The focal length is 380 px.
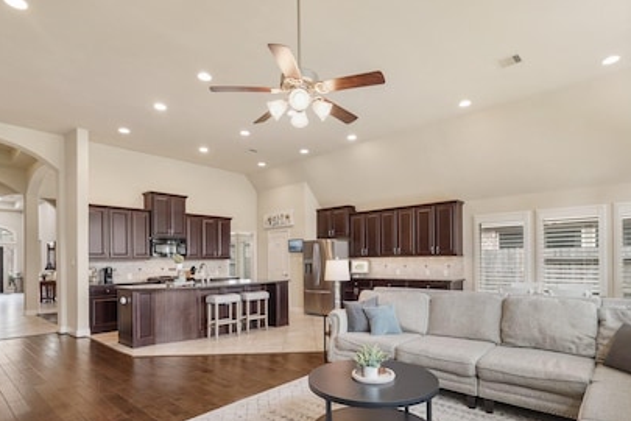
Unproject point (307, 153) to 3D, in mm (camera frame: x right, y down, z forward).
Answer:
(-157, -1107, 7997)

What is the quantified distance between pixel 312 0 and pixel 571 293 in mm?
3980

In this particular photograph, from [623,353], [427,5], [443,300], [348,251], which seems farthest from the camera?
[348,251]

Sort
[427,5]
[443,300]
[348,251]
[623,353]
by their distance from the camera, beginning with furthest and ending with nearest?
[348,251] > [443,300] > [427,5] > [623,353]

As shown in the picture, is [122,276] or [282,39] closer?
[282,39]

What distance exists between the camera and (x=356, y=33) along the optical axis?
12.2 ft

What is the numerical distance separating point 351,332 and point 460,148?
3.92 metres

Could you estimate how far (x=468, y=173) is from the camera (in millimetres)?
6687

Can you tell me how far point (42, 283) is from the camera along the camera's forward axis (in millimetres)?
10836

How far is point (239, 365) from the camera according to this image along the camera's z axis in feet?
14.3

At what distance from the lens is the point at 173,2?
3332mm

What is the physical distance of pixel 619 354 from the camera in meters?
2.68

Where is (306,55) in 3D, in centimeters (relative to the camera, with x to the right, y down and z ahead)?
(-9, -156, 412)

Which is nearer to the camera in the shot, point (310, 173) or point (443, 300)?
point (443, 300)

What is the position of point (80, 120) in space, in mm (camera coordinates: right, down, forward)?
(-3673, -1344, 6151)

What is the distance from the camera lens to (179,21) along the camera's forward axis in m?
3.58

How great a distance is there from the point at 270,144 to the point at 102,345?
4.41 metres

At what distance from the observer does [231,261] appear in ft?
31.3

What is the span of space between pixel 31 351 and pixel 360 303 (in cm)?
462

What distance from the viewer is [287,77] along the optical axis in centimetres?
295

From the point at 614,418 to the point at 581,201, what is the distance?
4982 mm

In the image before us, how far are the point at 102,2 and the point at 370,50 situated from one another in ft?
7.90

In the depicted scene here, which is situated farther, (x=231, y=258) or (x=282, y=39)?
(x=231, y=258)
